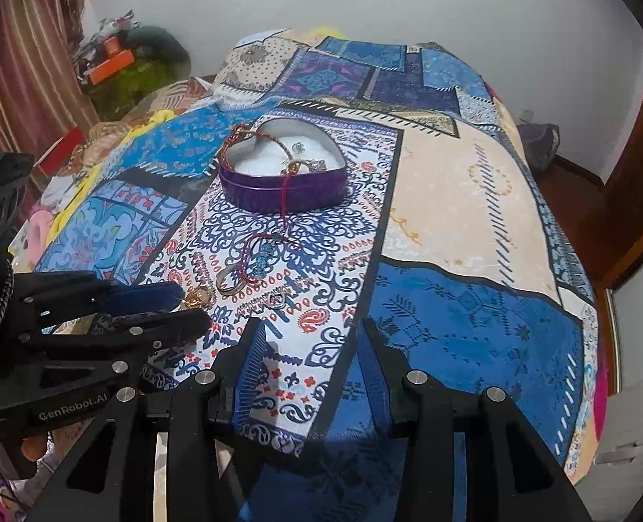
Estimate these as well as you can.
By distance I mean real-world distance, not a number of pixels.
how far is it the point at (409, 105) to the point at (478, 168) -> 288 mm
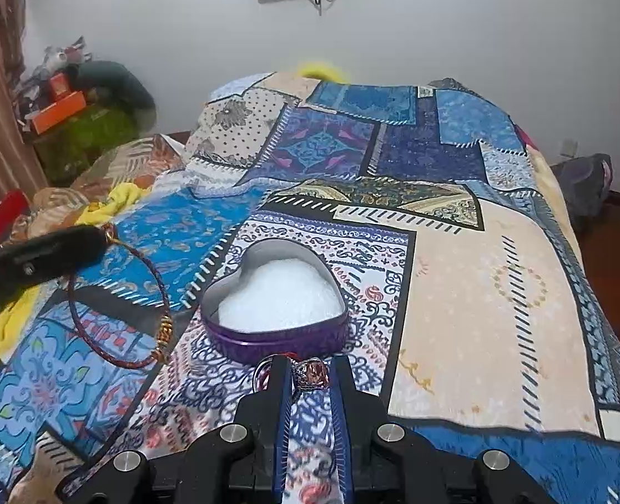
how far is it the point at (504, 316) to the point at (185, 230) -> 340 mm
